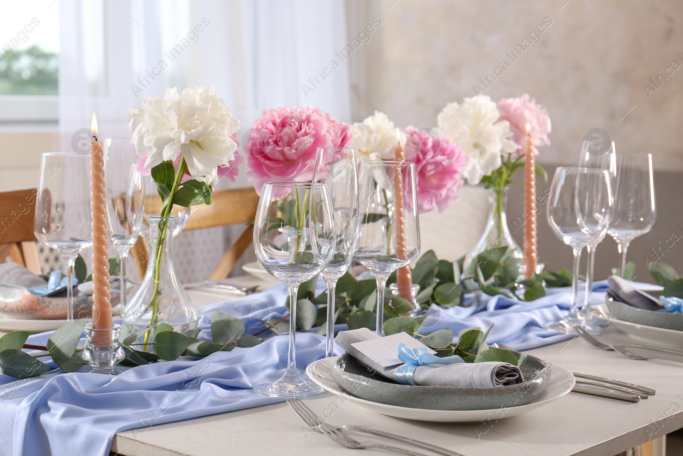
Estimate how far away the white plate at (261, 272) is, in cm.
149.6
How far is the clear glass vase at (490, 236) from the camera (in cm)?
143.3
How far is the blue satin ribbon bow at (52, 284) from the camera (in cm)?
114.4
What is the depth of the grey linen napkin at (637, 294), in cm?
107.4
